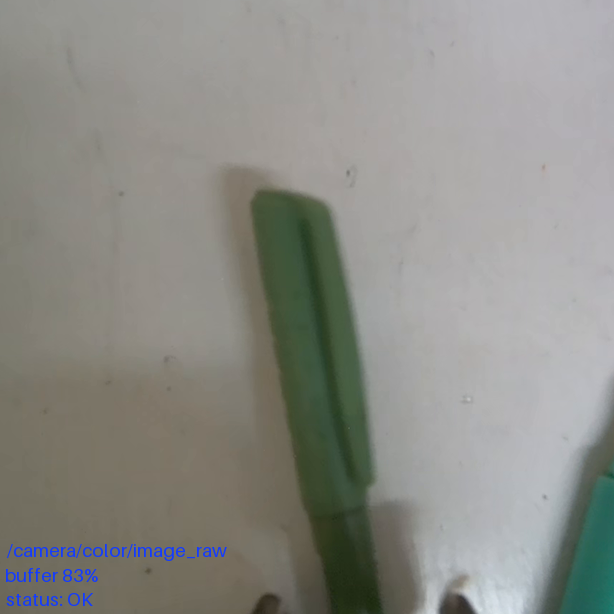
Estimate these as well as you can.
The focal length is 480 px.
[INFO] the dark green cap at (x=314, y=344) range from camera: 9.5 cm
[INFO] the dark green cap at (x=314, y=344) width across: 1.6 cm
